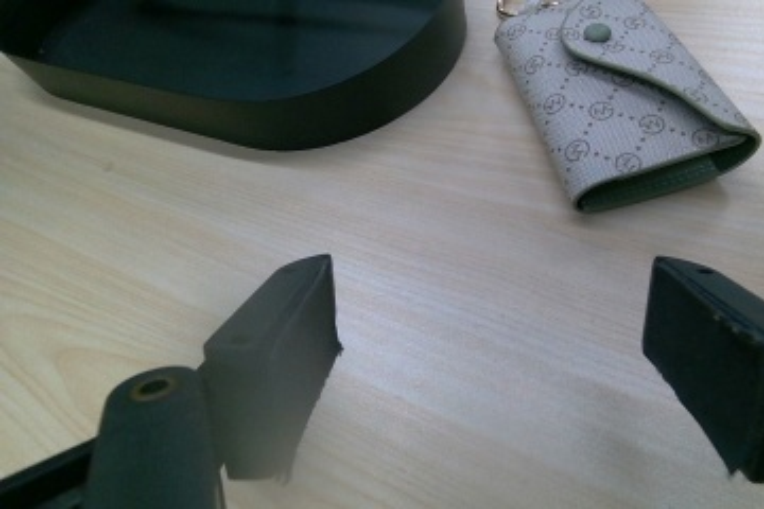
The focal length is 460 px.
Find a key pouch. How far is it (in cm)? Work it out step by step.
Pixel: (646, 130)
Edges: (539, 130), (693, 58)
Size in pixels = √((693 − 539)² + (130 − 58)²) = 170 px
Physical size ≈ 6.0 cm
Depth = focal length × physical size / size in pixels = 460 × 6.0 / 170 = 16.2 cm
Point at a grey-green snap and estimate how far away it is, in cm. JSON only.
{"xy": [597, 32], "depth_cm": 17.4}
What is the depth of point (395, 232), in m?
0.176
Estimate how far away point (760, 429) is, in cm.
6.8
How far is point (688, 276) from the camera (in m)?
0.085
